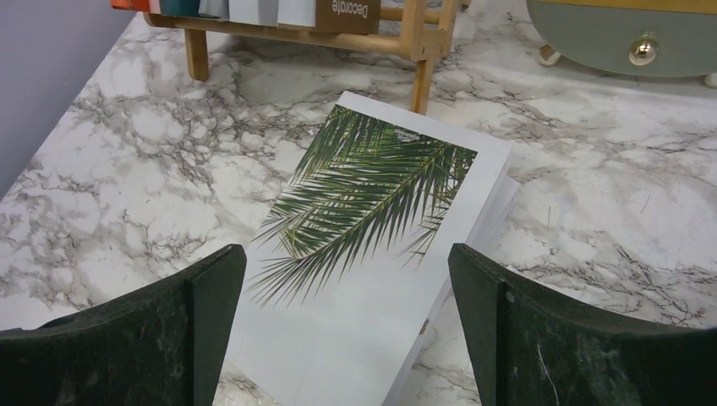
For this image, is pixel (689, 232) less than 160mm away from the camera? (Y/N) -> N
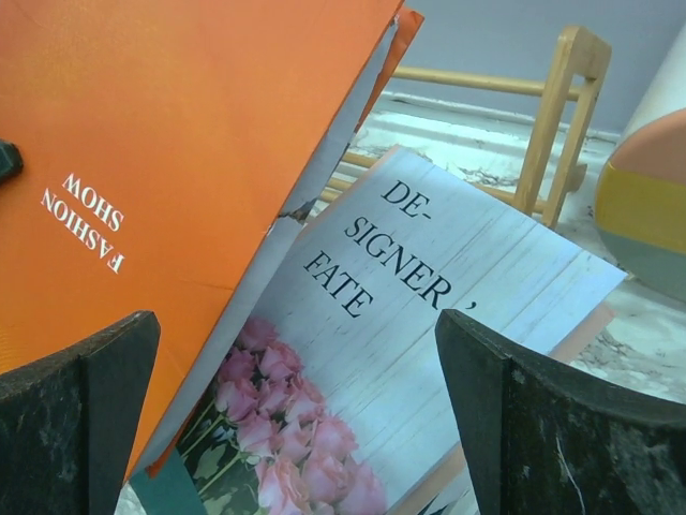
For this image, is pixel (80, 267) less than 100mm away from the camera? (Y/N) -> N
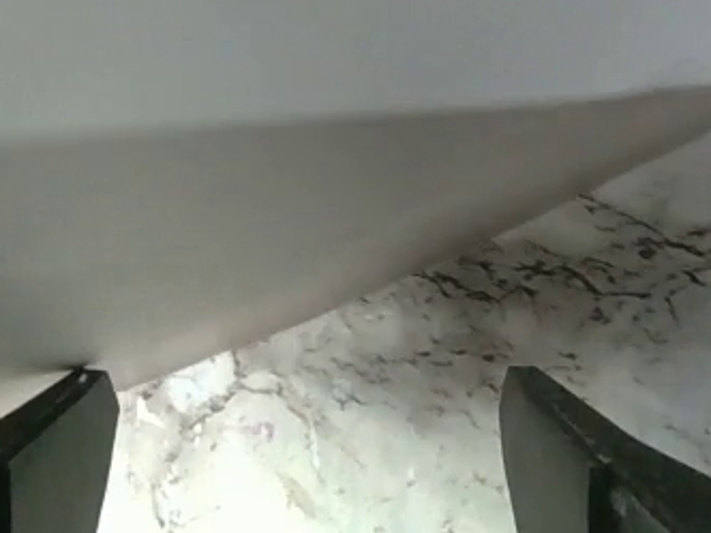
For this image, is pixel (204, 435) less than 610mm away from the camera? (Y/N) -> Y
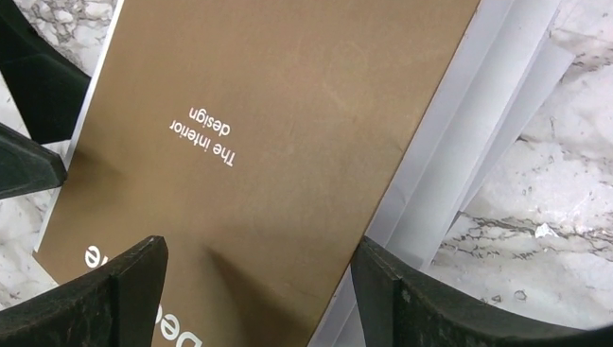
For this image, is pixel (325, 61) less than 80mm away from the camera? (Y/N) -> N
